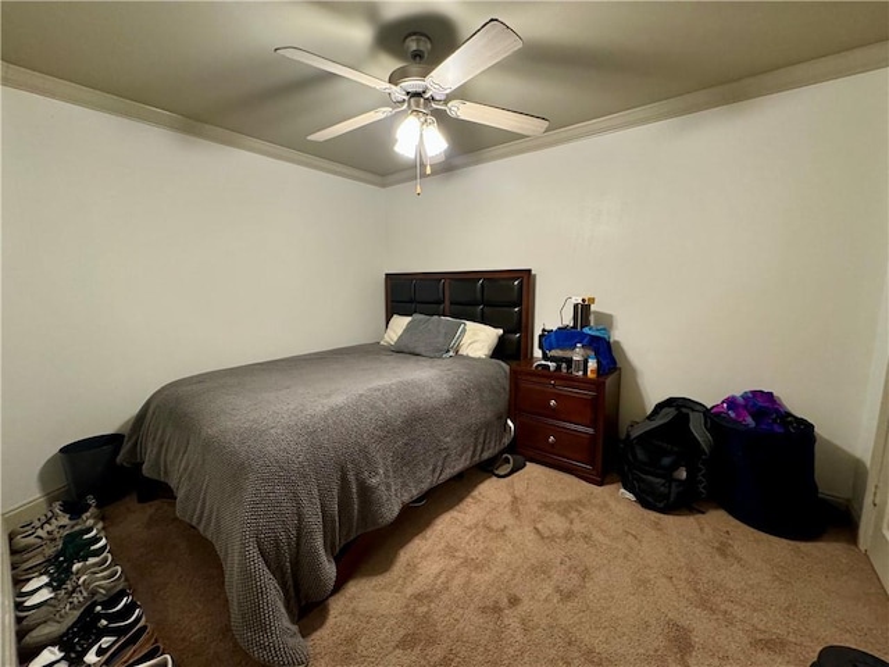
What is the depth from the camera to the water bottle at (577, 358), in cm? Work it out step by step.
Edges: (579, 343), (577, 375)
True span parallel to the image plane ≈ 20.0 cm
Span in the image = √((579 - 577)² + (375 - 343)²) = 32 px
Focal length ≈ 360 px
Depth = focal length · true span / span in the image = 360 · 20.0 / 32 = 225.0 cm
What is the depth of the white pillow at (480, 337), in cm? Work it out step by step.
Edges: (464, 321), (503, 332)
True span parallel to the image plane ≈ 30.1 cm
Span in the image = √((503 - 464)² + (332 - 321)²) = 41 px
Depth = focal length · true span / span in the image = 360 · 30.1 / 41 = 264.3 cm
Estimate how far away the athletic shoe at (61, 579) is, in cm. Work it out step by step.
Edges: (14, 598), (116, 563)
True span parallel to the image plane ≈ 43.6 cm
Span in the image = √((116 - 14)² + (598 - 563)²) = 108 px
Depth = focal length · true span / span in the image = 360 · 43.6 / 108 = 145.3 cm
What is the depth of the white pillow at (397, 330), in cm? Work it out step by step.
Edges: (403, 315), (383, 345)
True span parallel to the image plane ≈ 31.7 cm
Span in the image = √((403 - 383)² + (345 - 315)²) = 36 px
Depth = focal length · true span / span in the image = 360 · 31.7 / 36 = 317.0 cm
